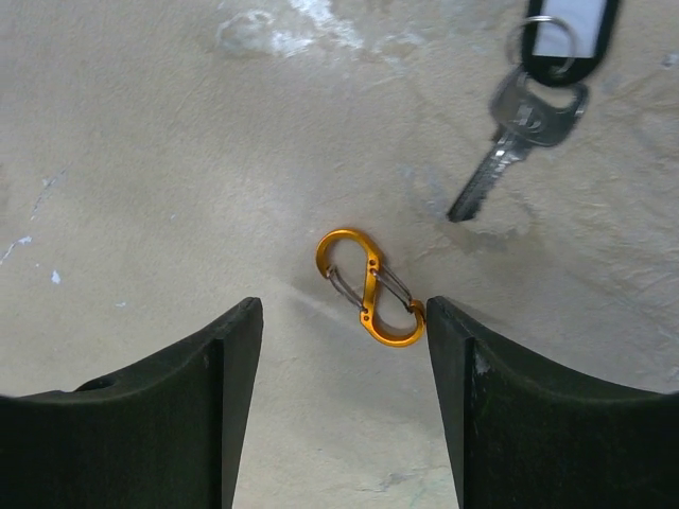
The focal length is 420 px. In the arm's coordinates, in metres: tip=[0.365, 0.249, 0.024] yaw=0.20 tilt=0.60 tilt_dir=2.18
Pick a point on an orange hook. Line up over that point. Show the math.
Orange hook: pixel (378, 273)
Where the gripper would land: (351, 292)
Offset right in the image ~ 0.011 m
Offset up in the image ~ 0.009 m
Image right, in the arm's axes = (cos(yaw), sin(yaw)) = (cos(0.20), sin(0.20)) = (0.980, 0.199)
Image up, in the arm's axes = (-sin(yaw), cos(yaw)) = (-0.199, 0.980)
Move = offset right * image right + offset up * image up = 0.011 * (0.980, 0.199) + 0.009 * (-0.199, 0.980) = (0.009, 0.011) m
New position = tip + move = (0.365, 0.249) + (0.009, 0.011) = (0.374, 0.260) m
Distance to move = sqrt(0.009**2 + 0.011**2) = 0.014 m
Already lined up (within 0.02 m)? 0.014 < 0.02, so yes
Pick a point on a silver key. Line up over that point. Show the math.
Silver key: pixel (528, 122)
Where the gripper would land: (351, 292)
Offset right in the image ~ 0.055 m
Offset up in the image ~ 0.061 m
Image right, in the arm's axes = (cos(yaw), sin(yaw)) = (cos(0.20), sin(0.20)) = (0.980, 0.199)
Image up, in the arm's axes = (-sin(yaw), cos(yaw)) = (-0.199, 0.980)
Move = offset right * image right + offset up * image up = 0.055 * (0.980, 0.199) + 0.061 * (-0.199, 0.980) = (0.042, 0.071) m
New position = tip + move = (0.365, 0.249) + (0.042, 0.071) = (0.407, 0.320) m
Distance to move = sqrt(0.042**2 + 0.071**2) = 0.082 m
Already lined up (within 0.02 m)? 0.082 >= 0.02, so no
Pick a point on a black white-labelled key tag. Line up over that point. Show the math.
Black white-labelled key tag: pixel (580, 25)
Where the gripper would land: (351, 292)
Offset right in the image ~ 0.064 m
Offset up in the image ~ 0.086 m
Image right, in the arm's axes = (cos(yaw), sin(yaw)) = (cos(0.20), sin(0.20)) = (0.980, 0.199)
Image up, in the arm's axes = (-sin(yaw), cos(yaw)) = (-0.199, 0.980)
Move = offset right * image right + offset up * image up = 0.064 * (0.980, 0.199) + 0.086 * (-0.199, 0.980) = (0.046, 0.097) m
New position = tip + move = (0.365, 0.249) + (0.046, 0.097) = (0.411, 0.346) m
Distance to move = sqrt(0.046**2 + 0.097**2) = 0.107 m
Already lined up (within 0.02 m)? 0.107 >= 0.02, so no
